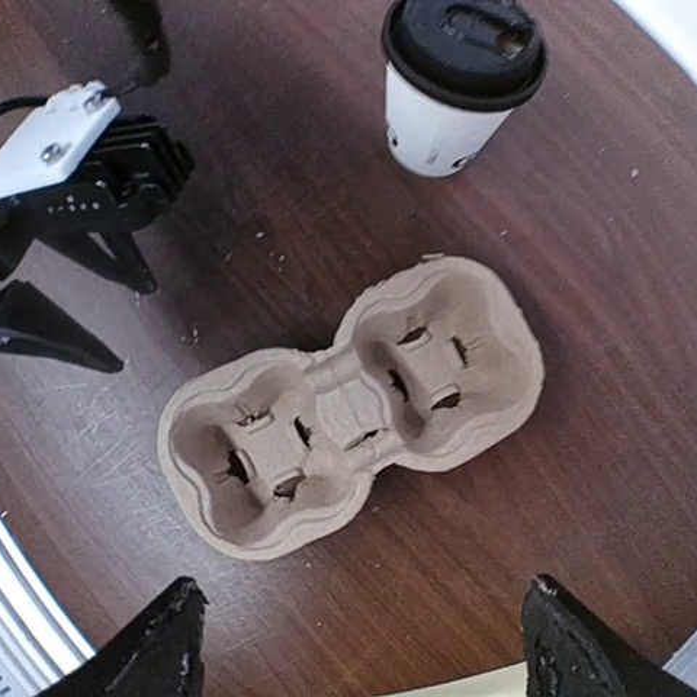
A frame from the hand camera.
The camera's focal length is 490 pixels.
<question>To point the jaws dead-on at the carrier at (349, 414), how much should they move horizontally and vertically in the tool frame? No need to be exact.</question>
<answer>left 1 cm and down 5 cm</answer>
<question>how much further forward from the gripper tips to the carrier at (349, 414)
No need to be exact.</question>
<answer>16 cm</answer>
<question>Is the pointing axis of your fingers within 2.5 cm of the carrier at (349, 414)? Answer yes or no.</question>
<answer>no</answer>
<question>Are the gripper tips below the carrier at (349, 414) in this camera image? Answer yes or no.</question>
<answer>yes</answer>
